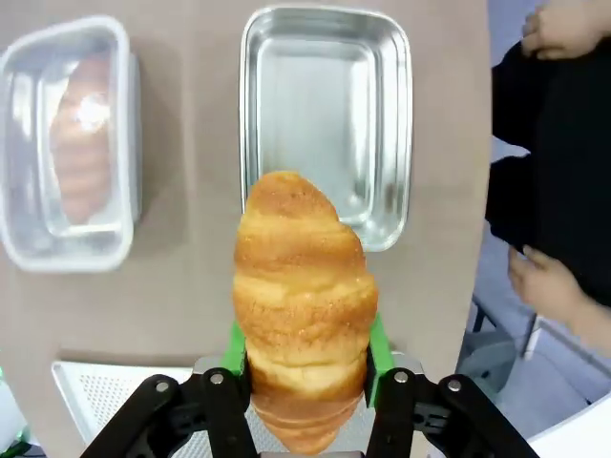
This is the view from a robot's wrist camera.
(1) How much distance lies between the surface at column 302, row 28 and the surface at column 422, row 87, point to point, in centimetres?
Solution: approximately 13 cm
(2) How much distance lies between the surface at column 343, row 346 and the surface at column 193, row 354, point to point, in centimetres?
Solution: approximately 27 cm
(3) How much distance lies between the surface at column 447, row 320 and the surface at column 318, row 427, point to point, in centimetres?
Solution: approximately 30 cm
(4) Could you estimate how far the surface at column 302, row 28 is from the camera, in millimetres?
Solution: approximately 247 mm
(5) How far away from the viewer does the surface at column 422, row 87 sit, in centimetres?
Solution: approximately 30 cm
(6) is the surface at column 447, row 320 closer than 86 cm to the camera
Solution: yes
